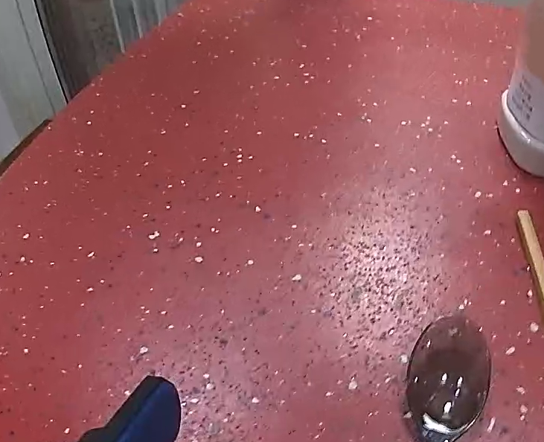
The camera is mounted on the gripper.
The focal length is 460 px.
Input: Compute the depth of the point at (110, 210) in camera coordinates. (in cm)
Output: Roughly 26.7 centimeters.
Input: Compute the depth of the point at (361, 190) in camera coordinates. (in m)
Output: Roughly 0.250 meters.
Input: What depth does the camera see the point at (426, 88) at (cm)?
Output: Roughly 32.2 centimeters.
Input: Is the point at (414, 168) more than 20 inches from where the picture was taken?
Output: No.
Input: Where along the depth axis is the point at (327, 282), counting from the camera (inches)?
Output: Roughly 8.2 inches.
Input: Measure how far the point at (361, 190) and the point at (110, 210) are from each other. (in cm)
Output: Roughly 14.9 centimeters.
